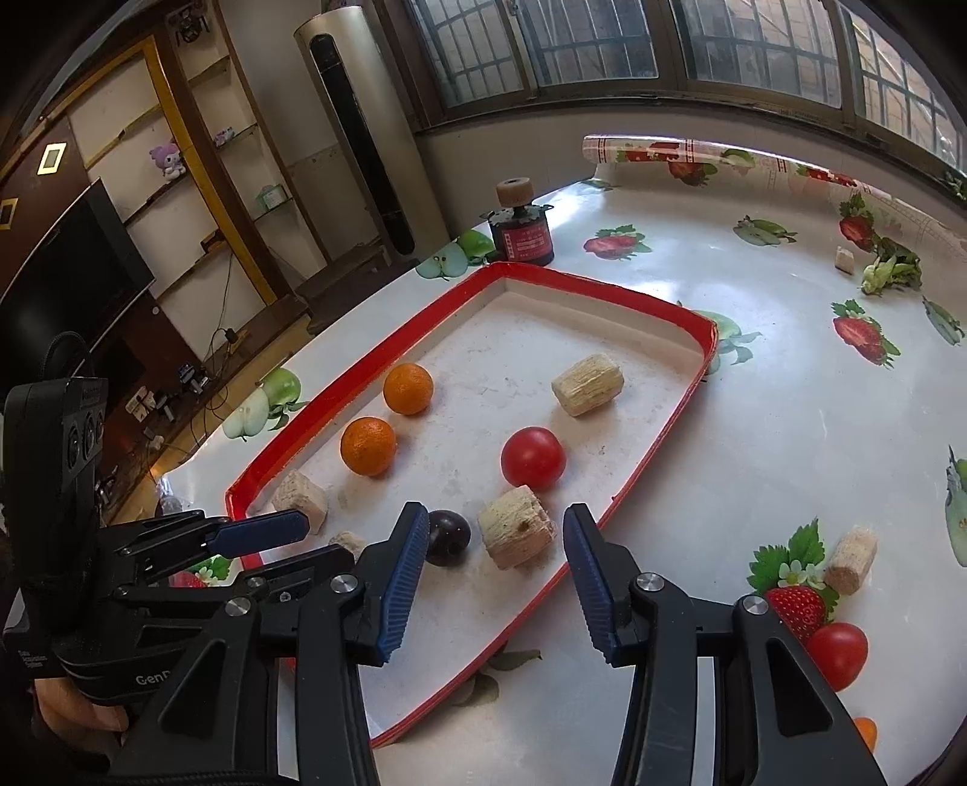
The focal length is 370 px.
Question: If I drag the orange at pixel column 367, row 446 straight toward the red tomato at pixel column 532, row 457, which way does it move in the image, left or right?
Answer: right

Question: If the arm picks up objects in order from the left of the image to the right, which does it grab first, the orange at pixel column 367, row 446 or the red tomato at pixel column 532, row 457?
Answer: the orange

